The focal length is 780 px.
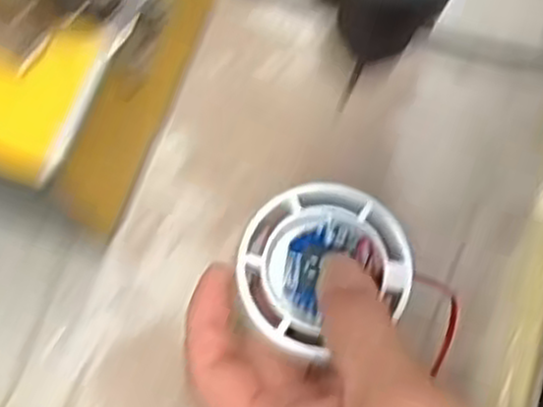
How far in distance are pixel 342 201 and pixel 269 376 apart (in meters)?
0.060

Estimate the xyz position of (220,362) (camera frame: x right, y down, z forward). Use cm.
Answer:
(-1.5, 4.8, 23.8)

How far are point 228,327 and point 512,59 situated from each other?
0.518 feet

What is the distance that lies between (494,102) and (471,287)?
0.252ft

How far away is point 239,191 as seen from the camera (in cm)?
30.6

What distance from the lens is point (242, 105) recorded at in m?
0.317

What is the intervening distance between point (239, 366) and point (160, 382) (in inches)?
2.17

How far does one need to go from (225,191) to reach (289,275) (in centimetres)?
7.5

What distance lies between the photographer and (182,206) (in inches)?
11.94

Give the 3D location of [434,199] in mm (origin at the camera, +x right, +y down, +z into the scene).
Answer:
(64, -2, 303)

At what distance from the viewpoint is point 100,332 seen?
29.0 cm

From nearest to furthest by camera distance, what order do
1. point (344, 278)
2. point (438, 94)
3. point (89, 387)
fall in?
point (344, 278) → point (89, 387) → point (438, 94)

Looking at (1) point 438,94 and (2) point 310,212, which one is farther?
(1) point 438,94

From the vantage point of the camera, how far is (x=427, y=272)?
29.0cm

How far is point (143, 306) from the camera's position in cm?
29.2

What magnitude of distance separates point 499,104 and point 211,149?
11.6 centimetres

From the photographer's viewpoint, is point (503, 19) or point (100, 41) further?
point (503, 19)

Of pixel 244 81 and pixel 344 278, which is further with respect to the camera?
pixel 244 81

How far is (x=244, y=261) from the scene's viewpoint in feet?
0.780

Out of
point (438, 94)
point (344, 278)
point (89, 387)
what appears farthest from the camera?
point (438, 94)

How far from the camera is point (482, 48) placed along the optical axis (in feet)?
1.019

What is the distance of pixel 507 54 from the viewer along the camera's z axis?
30.8 cm

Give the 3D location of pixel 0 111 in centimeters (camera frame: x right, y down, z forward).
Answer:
(-8.0, -2.7, 23.2)
